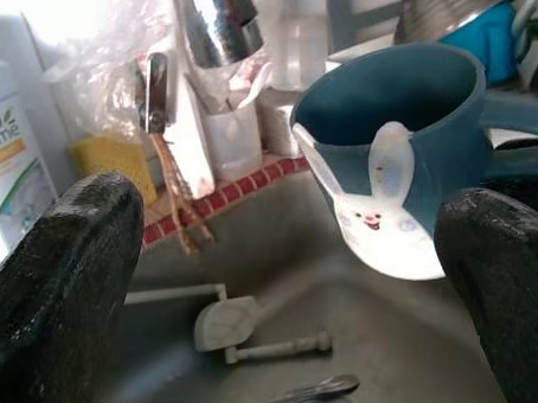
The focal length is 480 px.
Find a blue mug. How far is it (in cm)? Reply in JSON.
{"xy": [390, 128], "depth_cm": 18.0}
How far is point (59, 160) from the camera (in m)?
0.477
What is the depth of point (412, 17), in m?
0.537
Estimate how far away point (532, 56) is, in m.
0.468
